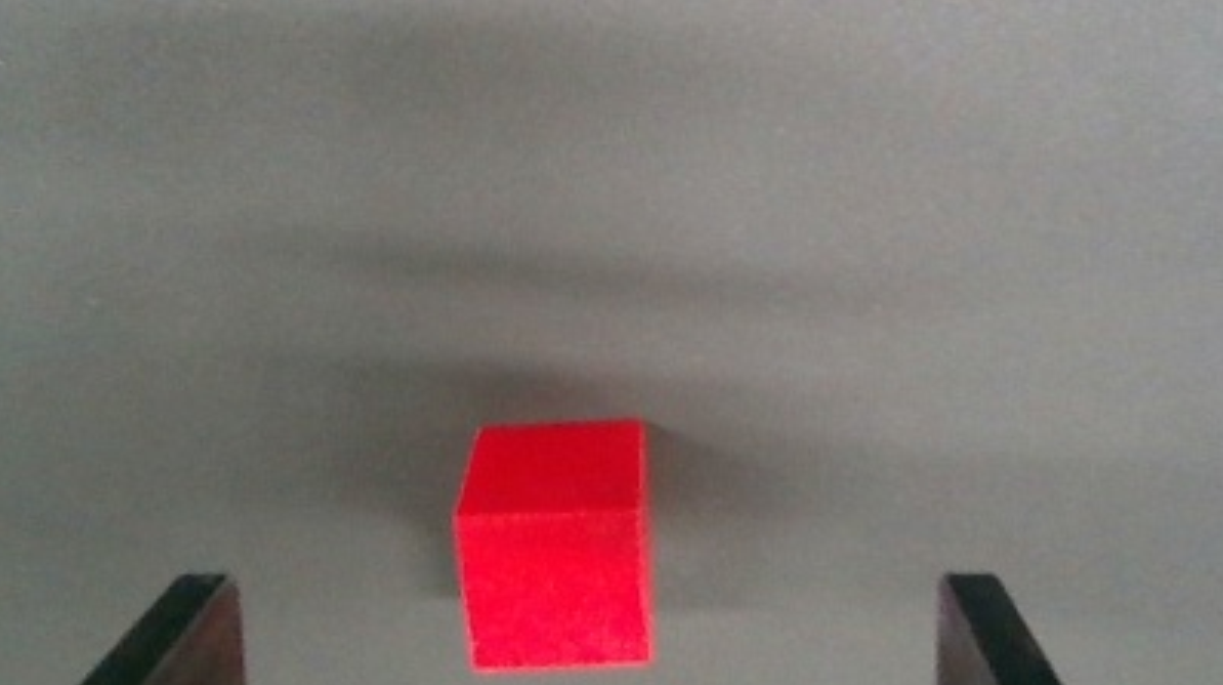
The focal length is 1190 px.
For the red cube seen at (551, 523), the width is 3.5cm.
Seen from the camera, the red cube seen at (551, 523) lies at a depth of 21.9cm.
